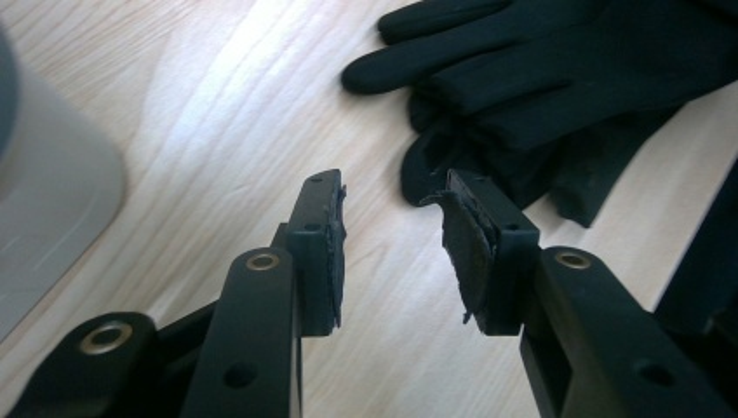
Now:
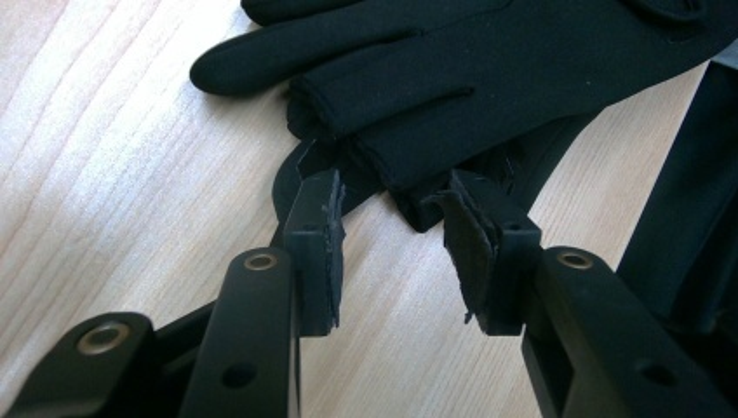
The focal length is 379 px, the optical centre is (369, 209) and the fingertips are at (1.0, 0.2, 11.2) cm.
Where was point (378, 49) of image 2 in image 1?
[491, 54]
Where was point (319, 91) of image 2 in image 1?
[448, 83]
